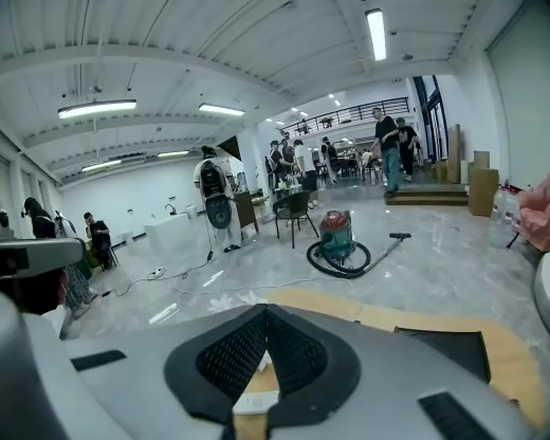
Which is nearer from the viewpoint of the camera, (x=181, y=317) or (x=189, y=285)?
(x=181, y=317)

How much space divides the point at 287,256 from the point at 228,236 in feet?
3.062

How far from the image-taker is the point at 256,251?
6.924 feet

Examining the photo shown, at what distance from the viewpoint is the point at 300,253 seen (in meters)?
1.832

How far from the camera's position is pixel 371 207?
2886 mm

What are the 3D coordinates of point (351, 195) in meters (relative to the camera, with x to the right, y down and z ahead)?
(1.901, -0.620, 3.770)

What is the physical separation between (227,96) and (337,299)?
406.1 centimetres

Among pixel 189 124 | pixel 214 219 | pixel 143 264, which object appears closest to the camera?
pixel 214 219

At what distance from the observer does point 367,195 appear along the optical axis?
3549 millimetres

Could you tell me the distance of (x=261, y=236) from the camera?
102.29 inches

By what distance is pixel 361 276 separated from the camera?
48.89 inches

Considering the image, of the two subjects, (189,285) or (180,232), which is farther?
(180,232)

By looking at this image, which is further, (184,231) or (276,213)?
(184,231)

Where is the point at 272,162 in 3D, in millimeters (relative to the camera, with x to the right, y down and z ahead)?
(-55, -1400, 3770)

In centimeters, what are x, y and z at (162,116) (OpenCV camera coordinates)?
(-247.8, -234.4, 275.4)

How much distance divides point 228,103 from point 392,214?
4.143 metres

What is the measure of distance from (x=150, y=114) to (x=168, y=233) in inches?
103.14

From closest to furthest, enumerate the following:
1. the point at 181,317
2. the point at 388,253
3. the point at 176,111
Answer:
the point at 181,317, the point at 388,253, the point at 176,111

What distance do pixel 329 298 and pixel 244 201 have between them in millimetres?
2272

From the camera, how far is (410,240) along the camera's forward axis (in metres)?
1.532

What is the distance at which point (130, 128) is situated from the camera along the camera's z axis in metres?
2.620

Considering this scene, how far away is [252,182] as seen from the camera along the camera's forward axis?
17.796 ft

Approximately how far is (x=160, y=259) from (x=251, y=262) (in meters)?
1.845
